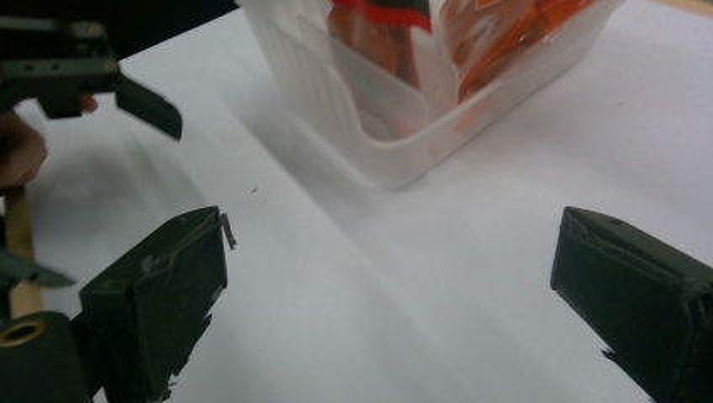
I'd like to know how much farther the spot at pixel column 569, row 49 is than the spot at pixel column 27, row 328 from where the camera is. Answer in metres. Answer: Approx. 0.187 metres
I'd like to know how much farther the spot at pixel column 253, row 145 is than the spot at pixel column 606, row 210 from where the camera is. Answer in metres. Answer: Approx. 0.068 metres
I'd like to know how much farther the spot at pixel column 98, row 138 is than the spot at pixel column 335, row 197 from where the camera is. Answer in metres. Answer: Approx. 0.066 metres
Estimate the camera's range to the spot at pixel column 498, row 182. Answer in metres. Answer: Approx. 0.223 metres
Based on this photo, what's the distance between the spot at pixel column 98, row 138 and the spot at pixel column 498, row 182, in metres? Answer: Approx. 0.311 metres
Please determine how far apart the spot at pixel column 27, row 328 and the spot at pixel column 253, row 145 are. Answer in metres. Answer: Approx. 0.225 metres
